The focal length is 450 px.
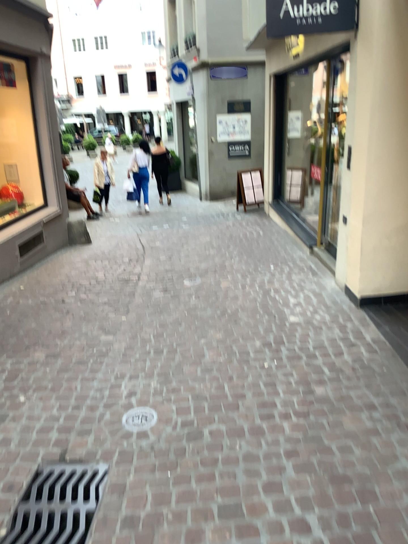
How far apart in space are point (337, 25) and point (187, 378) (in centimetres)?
308

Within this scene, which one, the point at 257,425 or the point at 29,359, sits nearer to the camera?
the point at 257,425

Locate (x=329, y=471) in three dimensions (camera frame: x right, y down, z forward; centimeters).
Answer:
(58, 95, 208)

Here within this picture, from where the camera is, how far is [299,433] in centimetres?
237

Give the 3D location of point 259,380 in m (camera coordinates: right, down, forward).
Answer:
(0.36, 0.74, 2.91)

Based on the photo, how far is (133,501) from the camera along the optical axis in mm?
1993

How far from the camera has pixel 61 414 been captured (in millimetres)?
2652

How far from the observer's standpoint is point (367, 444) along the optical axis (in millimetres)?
2250

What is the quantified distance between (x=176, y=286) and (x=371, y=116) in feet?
8.36

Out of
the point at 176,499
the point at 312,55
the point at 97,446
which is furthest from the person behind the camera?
the point at 312,55

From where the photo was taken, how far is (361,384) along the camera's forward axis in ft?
9.19

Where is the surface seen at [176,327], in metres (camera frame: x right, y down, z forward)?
(-0.23, 0.52, 3.83)

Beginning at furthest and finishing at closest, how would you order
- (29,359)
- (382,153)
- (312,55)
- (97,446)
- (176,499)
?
(312,55) > (382,153) > (29,359) > (97,446) > (176,499)

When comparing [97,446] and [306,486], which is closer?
[306,486]

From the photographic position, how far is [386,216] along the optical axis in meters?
3.72

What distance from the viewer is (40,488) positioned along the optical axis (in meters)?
2.10

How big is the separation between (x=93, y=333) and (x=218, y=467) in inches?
76.4

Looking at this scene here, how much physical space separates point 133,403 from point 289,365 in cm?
108

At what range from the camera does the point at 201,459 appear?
222 centimetres

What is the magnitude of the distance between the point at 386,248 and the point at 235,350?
5.21ft

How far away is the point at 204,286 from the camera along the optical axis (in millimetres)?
4859

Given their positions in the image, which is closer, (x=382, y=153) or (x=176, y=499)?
(x=176, y=499)

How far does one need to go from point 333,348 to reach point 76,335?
206 cm
